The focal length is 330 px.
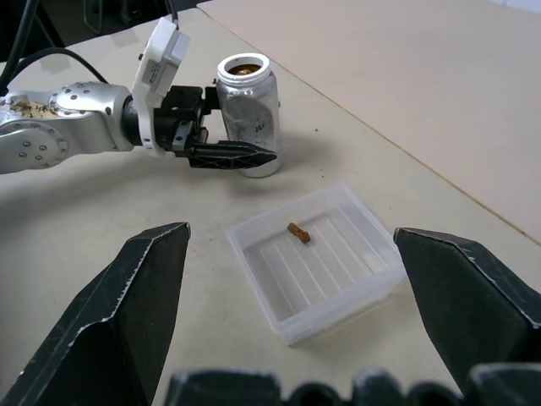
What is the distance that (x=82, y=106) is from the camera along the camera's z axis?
285mm

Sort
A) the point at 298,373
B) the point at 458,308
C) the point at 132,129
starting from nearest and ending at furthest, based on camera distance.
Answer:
1. the point at 458,308
2. the point at 298,373
3. the point at 132,129

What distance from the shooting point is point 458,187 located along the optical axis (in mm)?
305

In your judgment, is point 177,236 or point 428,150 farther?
point 428,150

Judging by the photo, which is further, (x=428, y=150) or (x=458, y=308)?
(x=428, y=150)

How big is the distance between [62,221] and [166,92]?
0.563 ft

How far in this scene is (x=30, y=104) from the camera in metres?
0.286

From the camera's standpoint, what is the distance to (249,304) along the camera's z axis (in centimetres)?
24.9

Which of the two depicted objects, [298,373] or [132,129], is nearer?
[298,373]

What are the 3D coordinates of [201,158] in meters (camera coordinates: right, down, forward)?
(-0.055, -0.039, 0.292)

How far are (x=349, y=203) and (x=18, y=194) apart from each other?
34.7cm

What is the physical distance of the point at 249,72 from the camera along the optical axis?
287 millimetres

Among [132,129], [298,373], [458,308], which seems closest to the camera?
[458,308]

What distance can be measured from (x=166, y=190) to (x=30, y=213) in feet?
0.463

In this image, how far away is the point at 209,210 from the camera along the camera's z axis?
12.58 inches

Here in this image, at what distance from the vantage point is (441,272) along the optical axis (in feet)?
0.259

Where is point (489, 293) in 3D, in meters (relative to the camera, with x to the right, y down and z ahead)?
(0.044, 0.018, 0.064)

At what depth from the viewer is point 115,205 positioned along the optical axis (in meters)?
0.337

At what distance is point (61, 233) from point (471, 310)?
1.123ft

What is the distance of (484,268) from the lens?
0.067m

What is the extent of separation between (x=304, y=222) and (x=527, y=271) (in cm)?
17.0

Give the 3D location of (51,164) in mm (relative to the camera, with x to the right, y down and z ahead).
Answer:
(-193, -35, 302)

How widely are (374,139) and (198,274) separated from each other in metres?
0.235
